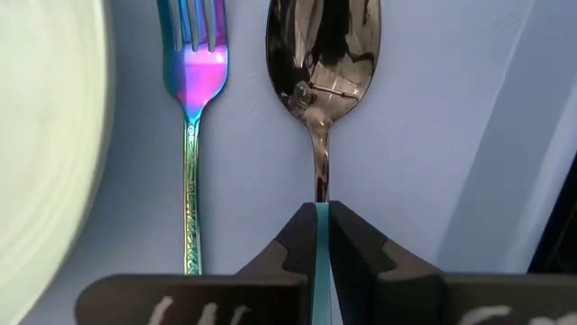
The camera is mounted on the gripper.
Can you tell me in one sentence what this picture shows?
A black gripper reaches over a pale blue-grey surface with a shiny dark spoon, a rainbow-coloured fork and part of a round, pale dish at the left.
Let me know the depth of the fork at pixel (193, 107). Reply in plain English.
Estimated at 0.112 metres.
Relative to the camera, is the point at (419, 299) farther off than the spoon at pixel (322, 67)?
no
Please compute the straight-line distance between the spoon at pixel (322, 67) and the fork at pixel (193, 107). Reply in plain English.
Close to 0.051 metres.
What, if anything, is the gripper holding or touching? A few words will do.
The handle of the spoon.
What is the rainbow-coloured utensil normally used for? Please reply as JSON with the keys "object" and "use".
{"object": "fork", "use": "picking up and eating food"}
